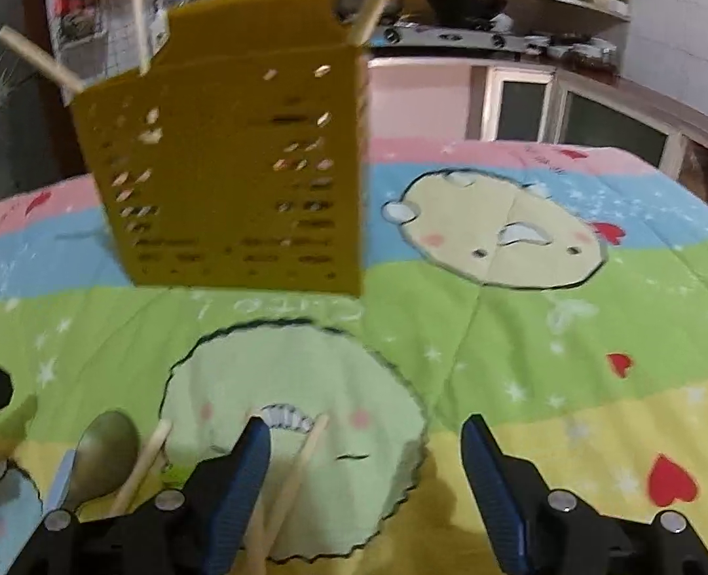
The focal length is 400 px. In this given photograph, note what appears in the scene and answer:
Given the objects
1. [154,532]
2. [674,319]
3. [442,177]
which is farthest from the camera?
[442,177]

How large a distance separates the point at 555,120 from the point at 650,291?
139.6cm

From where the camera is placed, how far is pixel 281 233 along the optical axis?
0.660ft

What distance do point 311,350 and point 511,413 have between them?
0.09m

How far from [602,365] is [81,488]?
238 millimetres

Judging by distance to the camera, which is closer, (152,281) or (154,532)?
(154,532)

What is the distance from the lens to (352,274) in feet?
0.69

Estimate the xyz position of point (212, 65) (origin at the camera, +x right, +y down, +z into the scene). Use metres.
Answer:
(-0.061, -0.097, 0.149)

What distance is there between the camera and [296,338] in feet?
0.62

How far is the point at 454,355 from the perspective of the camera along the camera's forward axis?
0.18 metres

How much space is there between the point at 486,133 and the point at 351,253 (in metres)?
1.29

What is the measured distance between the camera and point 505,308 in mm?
198

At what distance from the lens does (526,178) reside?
1.017 ft

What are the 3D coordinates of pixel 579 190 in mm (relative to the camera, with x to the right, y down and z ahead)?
(191, -86, 298)

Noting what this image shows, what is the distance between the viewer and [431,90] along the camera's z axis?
1162 millimetres

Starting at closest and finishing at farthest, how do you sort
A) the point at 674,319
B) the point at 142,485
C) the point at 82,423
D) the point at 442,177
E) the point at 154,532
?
the point at 154,532, the point at 142,485, the point at 82,423, the point at 674,319, the point at 442,177

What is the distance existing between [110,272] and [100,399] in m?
0.11

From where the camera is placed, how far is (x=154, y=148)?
0.17 meters

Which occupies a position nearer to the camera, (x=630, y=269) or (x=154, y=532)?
(x=154, y=532)

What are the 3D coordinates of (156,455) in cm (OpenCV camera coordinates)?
(-8.1, 6.7, 14.0)

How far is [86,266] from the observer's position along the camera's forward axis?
0.809ft

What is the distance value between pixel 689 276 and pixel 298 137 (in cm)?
26.3
